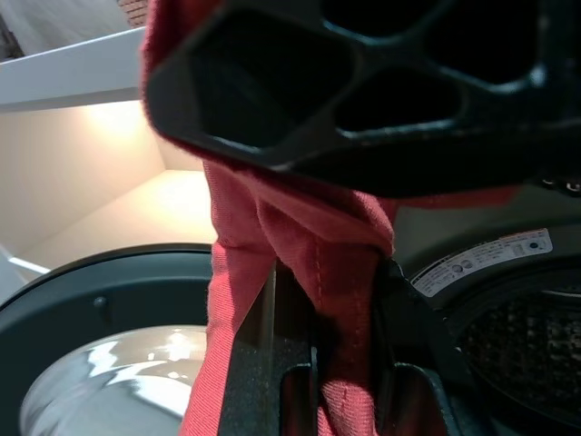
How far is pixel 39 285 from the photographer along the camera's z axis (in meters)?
0.293

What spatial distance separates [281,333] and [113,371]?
273 millimetres

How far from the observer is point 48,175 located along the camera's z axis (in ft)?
2.745

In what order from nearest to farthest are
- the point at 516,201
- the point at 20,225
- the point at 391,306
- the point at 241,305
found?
the point at 391,306 < the point at 241,305 < the point at 516,201 < the point at 20,225

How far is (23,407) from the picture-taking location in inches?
12.21

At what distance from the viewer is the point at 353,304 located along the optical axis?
0.082m

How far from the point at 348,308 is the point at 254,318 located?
0.071 ft

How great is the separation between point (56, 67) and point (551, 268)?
18.28 inches

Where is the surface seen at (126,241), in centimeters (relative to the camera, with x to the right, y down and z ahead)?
(-38.5, 4.4, 83.6)

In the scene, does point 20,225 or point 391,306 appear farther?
point 20,225

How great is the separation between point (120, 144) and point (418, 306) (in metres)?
1.062

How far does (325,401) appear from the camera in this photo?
80mm

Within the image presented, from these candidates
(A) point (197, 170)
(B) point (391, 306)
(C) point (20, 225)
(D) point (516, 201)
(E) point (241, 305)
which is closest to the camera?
(B) point (391, 306)

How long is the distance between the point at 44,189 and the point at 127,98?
2.145 ft

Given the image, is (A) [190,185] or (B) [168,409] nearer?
(B) [168,409]

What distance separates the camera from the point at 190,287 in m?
0.281

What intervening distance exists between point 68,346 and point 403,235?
0.297 meters

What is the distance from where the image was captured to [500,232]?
0.267 m

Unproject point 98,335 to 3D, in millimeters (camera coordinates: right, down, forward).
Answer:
(-157, 93, 289)

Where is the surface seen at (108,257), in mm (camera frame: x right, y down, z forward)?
(-148, 29, 289)

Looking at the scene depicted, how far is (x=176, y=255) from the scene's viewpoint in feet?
0.961

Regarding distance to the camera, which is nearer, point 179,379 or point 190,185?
point 179,379

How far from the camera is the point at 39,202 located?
832 millimetres
